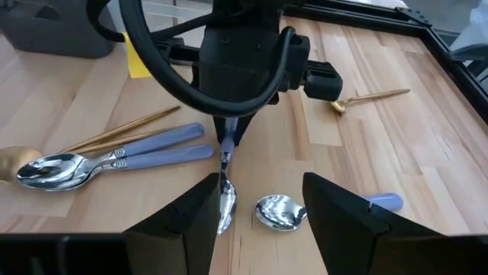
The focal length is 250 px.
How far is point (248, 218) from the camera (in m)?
0.23
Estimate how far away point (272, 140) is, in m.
0.29
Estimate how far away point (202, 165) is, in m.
0.26
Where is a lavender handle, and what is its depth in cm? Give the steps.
Location: (188, 132)
Endpoints: (125, 151), (202, 127)
Span in pixels = √((202 − 125)² + (151 − 127)²) = 81 px
Physical span ≈ 8.2 cm
Distance = focal length × physical span ÷ span in pixels = 250 × 8.2 ÷ 81 = 25.3 cm
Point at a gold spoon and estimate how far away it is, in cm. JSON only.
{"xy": [339, 107], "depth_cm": 32.6}
